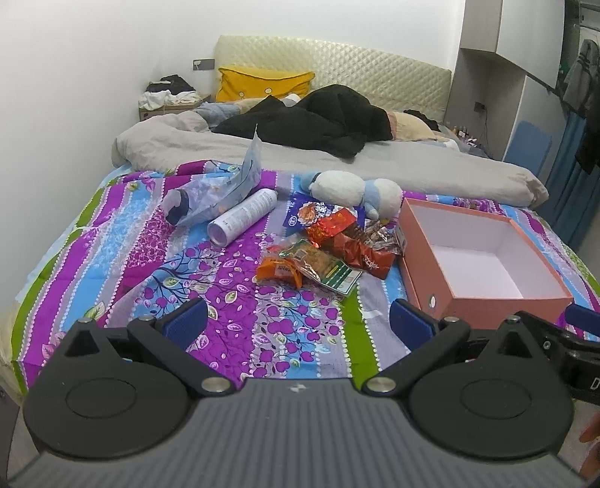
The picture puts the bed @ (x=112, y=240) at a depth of 515 mm.
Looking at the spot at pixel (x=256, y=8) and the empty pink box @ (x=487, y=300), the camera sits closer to the empty pink box @ (x=487, y=300).
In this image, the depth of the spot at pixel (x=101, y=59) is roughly 942 mm.
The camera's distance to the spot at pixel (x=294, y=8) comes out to 1538 mm.
